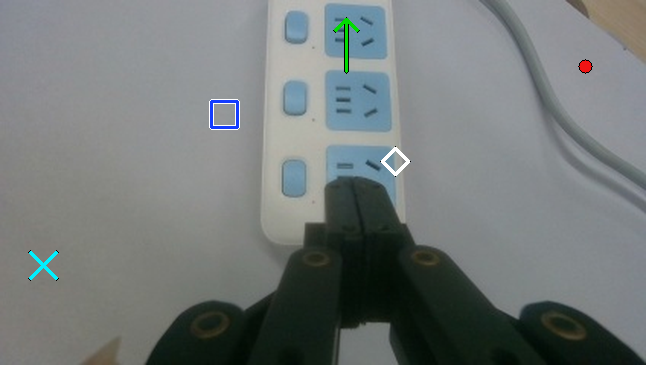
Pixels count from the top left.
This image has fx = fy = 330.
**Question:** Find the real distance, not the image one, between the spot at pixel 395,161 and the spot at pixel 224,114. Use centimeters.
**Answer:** 10.3 cm

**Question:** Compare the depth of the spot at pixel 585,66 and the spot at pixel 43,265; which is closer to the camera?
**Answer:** The spot at pixel 43,265

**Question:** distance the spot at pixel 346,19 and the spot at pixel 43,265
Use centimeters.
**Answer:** 20.8 cm

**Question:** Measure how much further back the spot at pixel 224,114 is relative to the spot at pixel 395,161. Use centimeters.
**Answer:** 2.8 cm

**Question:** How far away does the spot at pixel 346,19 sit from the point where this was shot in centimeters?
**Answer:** 18.5 cm

